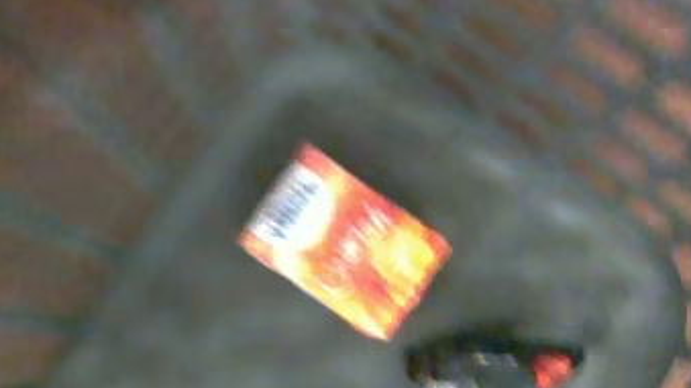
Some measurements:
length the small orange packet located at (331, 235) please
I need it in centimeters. 8.4
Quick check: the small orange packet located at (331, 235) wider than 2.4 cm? yes
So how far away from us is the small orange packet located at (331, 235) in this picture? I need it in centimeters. 30.2
